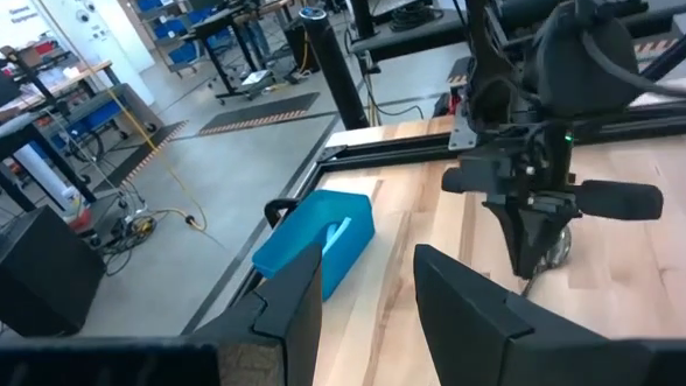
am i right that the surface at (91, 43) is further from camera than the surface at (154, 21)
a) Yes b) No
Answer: b
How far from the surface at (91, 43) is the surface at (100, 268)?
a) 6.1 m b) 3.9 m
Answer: b
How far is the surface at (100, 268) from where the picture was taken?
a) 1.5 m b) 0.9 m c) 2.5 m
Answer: c
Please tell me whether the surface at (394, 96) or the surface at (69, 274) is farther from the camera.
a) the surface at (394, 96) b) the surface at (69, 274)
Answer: a
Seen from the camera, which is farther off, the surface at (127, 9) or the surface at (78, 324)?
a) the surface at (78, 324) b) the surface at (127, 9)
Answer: b
